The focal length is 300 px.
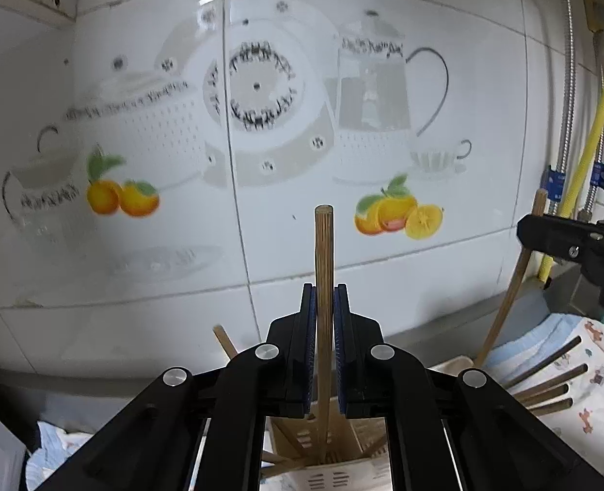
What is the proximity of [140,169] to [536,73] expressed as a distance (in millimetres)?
437

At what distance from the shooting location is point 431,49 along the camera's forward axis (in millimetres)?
203

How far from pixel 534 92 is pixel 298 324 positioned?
37.8 cm

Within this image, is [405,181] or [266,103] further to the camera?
[405,181]

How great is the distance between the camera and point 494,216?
30.5cm

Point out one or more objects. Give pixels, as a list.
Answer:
- white slotted holder [323, 479]

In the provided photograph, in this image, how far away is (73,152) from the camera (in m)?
0.176

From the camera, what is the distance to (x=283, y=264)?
0.263 meters

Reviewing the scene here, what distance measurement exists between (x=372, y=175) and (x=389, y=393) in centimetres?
20.3

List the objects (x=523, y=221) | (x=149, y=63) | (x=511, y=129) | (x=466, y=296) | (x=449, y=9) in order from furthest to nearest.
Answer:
1. (x=466, y=296)
2. (x=511, y=129)
3. (x=449, y=9)
4. (x=149, y=63)
5. (x=523, y=221)

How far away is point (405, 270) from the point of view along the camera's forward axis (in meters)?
0.302

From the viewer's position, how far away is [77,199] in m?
0.192

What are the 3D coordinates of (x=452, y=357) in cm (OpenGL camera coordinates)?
(20.9, -16.4, -36.5)

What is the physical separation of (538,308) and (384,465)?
1.337ft

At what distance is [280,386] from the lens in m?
0.077

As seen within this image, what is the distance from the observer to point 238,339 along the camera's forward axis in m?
0.289

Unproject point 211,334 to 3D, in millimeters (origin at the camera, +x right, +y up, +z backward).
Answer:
(-90, -88, -278)

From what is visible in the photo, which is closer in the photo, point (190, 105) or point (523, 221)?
point (523, 221)
